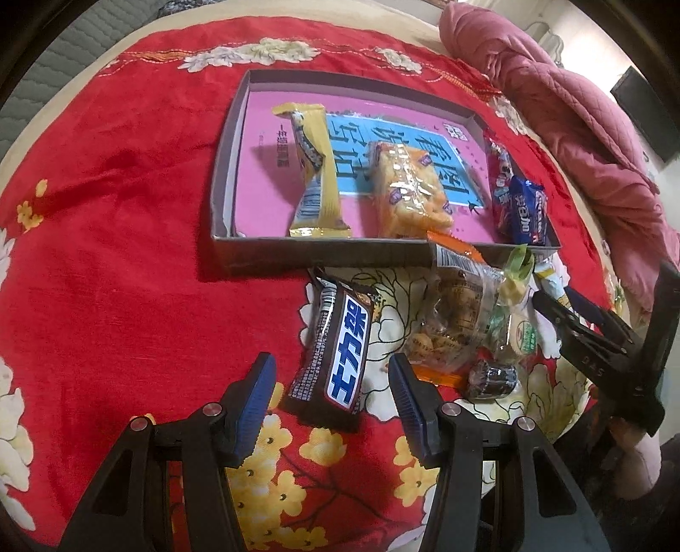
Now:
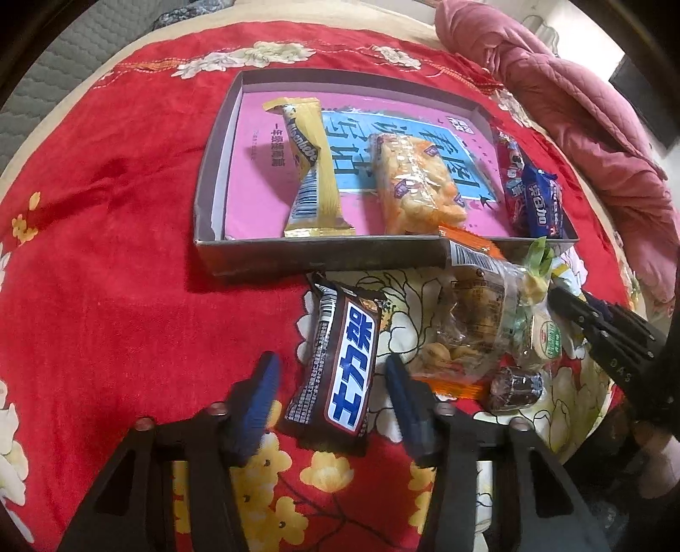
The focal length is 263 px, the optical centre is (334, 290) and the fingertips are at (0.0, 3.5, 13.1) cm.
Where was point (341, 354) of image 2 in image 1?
[340, 340]
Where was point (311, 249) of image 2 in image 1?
[314, 247]
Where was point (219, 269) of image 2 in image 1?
[231, 262]
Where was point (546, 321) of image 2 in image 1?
[523, 320]
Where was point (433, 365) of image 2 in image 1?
[417, 353]
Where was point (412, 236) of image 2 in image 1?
[403, 240]
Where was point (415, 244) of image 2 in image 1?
[405, 247]
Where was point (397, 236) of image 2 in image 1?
[390, 239]
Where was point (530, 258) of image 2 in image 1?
[511, 263]
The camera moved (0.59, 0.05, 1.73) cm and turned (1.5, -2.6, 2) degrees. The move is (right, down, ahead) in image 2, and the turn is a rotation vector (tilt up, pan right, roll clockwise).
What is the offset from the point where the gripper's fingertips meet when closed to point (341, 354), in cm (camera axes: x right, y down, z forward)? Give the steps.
In image 1: (340, 340)
Lens distortion: too large to triangulate
Depth ≈ 11.2 cm
Right of the camera = (x - centre x) × depth / focal length = (341 - 334) × 11.2 / 263 = 0.3 cm
Down from the camera = (y - centre y) × depth / focal length = (354 - 290) × 11.2 / 263 = 2.7 cm
Offset = (right, down, depth) - fingertips = (0.3, 2.7, 11.2) - (0.0, 3.5, 13.1) = (0.3, -0.8, -1.9) cm
Between the fingers? maybe
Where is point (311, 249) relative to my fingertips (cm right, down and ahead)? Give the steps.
In image 1: (314, 247)
Lens distortion: small
With the camera's turn undone = (314, 247) rotated by (-1.5, 2.6, -2) degrees = (325, 255)
Disparity in x = 325 - 311 = 14 px
Pixels from centre = 325 - 334 = -9 px
Depth = (focal length × move right - pixels from centre × move ahead) / disparity = (263 × 0.59 - (-9) × 1.73) / 14 = (155.17 - (-15.57)) / 14 = 170.74 / 14 = 12.2 cm
Right of the camera = (x - centre x) × depth / focal length = (311 - 334) × 12.2 / 263 = -1.1 cm
Down from the camera = (y - centre y) × depth / focal length = (249 - 290) × 12.2 / 263 = -1.9 cm
Offset = (right, down, depth) - fingertips = (-1.1, -1.9, 12.2) - (0.0, 3.5, 13.1) = (-1.1, -5.4, -0.9) cm
Between the fingers? no
